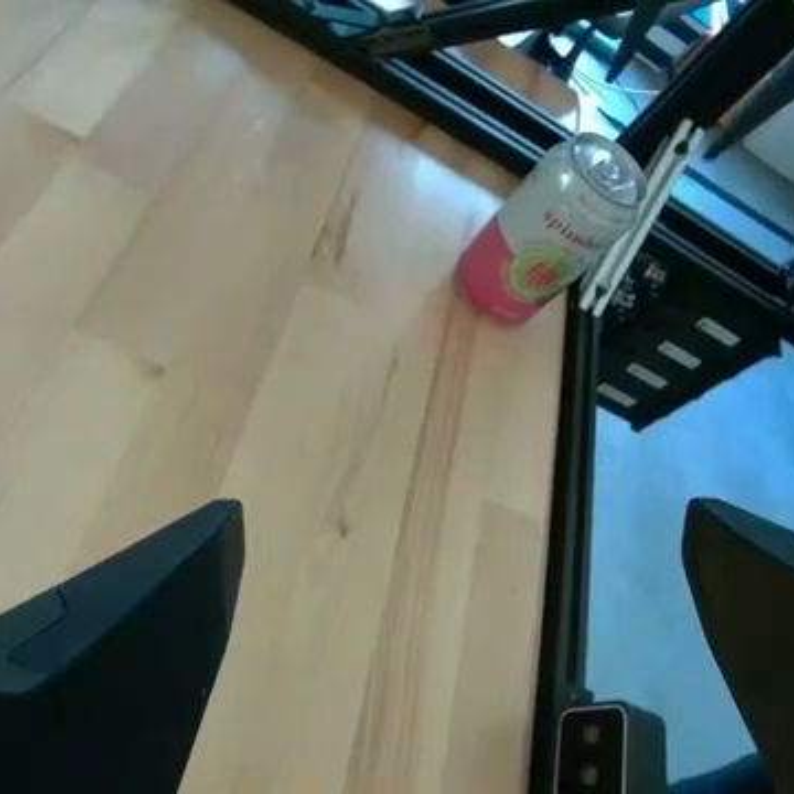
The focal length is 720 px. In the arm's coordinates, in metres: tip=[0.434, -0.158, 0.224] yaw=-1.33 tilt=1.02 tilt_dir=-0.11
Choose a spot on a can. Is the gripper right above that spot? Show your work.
Can: pixel (552, 230)
Where the gripper would land: (134, 735)
Gap right in the picture ≈ 0.165 m
Gap up in the picture ≈ 0.266 m
Picture right, in the arm's axes = (cos(yaw), sin(yaw)) = (cos(-1.33), sin(-1.33)) = (0.238, -0.971)
Picture up, in the arm's axes = (-sin(yaw), cos(yaw)) = (0.971, 0.238)
Move = gap right × picture right + gap up × picture up = 0.165 × (0.238, -0.971) + 0.266 × (0.971, 0.238) = (0.298, -0.097) m
Goal = tip + move = (0.434, -0.158) + (0.298, -0.097) = (0.732, -0.255) m
Length of the move = √(0.298² + (-0.097)²) = 0.313 m
Lined up (within 0.02 m)? 0.313 ≥ 0.02, so no
